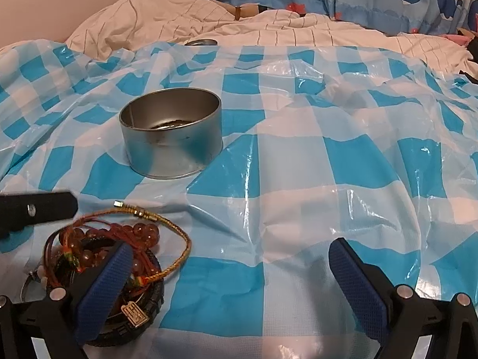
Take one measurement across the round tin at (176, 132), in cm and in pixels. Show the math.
True span ≈ 8.9 cm
Endpoints: (124, 142), (221, 125)
Span in pixels = √((221 − 124)² + (142 − 125)²) = 98 px
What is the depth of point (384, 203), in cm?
13.8
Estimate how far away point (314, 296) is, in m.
0.11
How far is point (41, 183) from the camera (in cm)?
22.7
